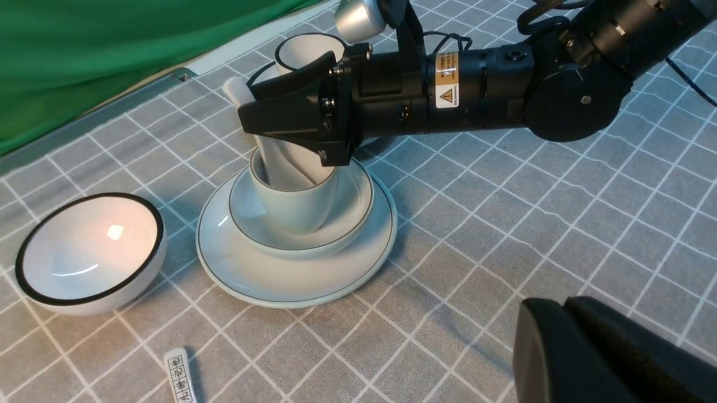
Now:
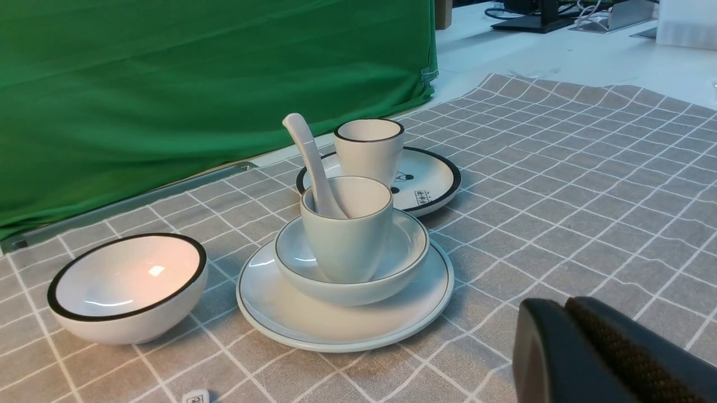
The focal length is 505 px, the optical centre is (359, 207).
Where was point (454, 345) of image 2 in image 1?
[396, 289]
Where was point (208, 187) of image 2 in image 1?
[147, 107]
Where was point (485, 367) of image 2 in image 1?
[422, 310]
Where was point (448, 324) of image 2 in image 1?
[391, 267]
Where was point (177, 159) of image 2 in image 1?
[108, 75]
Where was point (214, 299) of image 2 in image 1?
[176, 249]
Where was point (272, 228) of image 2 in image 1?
[222, 160]
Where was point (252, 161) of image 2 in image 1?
[189, 66]
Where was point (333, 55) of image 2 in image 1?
out of view
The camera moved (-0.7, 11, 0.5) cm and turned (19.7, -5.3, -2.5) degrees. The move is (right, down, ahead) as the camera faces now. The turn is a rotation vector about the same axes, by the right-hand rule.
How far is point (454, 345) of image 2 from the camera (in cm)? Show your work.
Match in image 1: (396, 289)
Lens distortion: small
Without the rotation = (396, 289) rotated by (-19.7, 5.3, 2.5) degrees = (443, 491)
Disparity in y = 491 − 345 = 146 px
Pixels from centre = 491 − 207 = 284 px
Depth = (focal length × move down − pixels from centre × move ahead) ÷ disparity = (505 × 11 − 284 × 0.5) ÷ 146 = (5555 − 142) ÷ 146 = 5413 ÷ 146 = 37.1 cm
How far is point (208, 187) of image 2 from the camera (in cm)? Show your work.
Match in image 1: (147, 107)
Lens distortion: small
Without the rotation = (147, 107) rotated by (-19.7, 5.3, 2.5) degrees = (203, 275)
Disparity in y = 275 − 187 = 88 px
Pixels from centre = 275 − 207 = 68 px
Depth = (focal length × move down − pixels from centre × move ahead) ÷ disparity = (505 × 11 − 68 × 0.5) ÷ 88 = (5555 − 34) ÷ 88 = 5521 ÷ 88 = 62.7 cm
